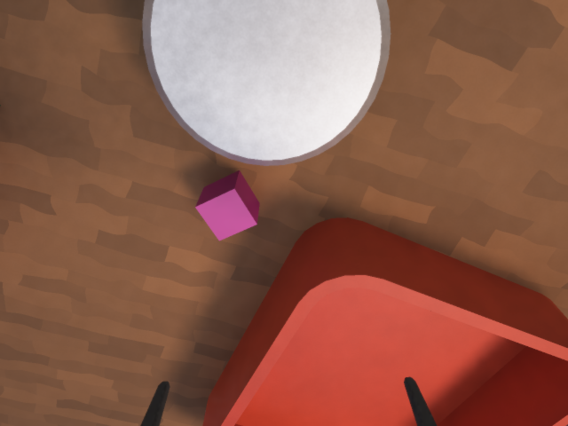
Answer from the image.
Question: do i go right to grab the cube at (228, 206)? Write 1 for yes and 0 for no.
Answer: 0

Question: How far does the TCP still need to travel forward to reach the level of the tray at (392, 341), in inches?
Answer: 4 in

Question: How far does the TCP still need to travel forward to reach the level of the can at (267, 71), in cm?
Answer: 6 cm

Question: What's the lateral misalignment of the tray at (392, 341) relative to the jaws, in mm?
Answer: 70 mm right

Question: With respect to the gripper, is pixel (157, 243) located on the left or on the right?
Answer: left

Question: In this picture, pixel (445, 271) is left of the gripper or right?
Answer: right

